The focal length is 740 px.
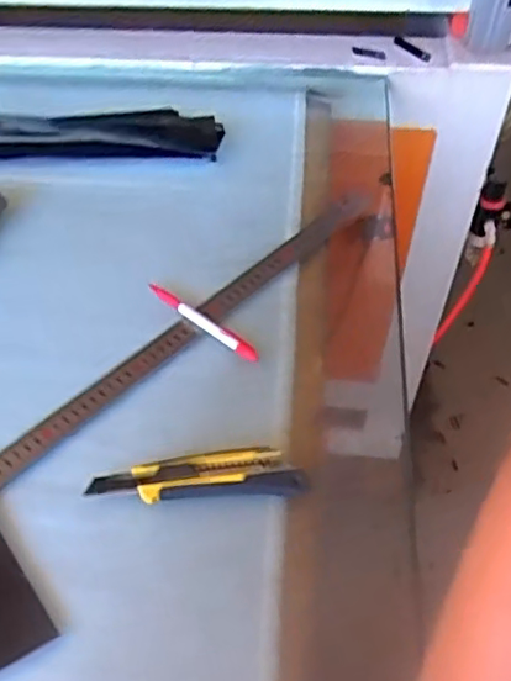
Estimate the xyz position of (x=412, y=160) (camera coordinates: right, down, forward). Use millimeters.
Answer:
(216, -241, 1119)

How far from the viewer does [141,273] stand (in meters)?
0.745

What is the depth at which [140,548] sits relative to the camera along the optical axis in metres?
0.522

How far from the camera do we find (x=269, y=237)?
0.821 meters

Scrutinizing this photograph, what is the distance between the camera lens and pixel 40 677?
0.446 metres

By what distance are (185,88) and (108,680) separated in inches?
30.84

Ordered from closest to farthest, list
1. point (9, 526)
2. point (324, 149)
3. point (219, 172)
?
1. point (9, 526)
2. point (219, 172)
3. point (324, 149)

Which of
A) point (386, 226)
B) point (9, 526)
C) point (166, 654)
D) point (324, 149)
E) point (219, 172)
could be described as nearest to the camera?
point (166, 654)

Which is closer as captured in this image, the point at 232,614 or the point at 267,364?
the point at 232,614

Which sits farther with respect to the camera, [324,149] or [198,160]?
[324,149]

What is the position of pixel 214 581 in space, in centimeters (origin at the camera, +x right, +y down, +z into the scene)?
(-3.0, 17.4, 51.3)

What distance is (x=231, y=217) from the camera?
2.755ft

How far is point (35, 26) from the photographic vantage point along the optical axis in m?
1.105

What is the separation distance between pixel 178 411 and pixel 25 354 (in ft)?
0.523

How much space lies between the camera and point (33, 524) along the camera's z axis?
0.539 metres

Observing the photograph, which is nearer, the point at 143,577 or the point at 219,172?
the point at 143,577

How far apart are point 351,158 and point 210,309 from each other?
0.460 meters

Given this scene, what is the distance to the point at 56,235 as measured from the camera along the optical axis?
780 millimetres

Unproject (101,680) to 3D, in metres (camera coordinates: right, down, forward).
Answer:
(-0.101, 0.223, 0.453)

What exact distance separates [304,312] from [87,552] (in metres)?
0.320

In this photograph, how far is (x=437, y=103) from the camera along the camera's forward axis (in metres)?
1.079

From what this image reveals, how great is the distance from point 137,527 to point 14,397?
186mm

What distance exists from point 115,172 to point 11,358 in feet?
0.924
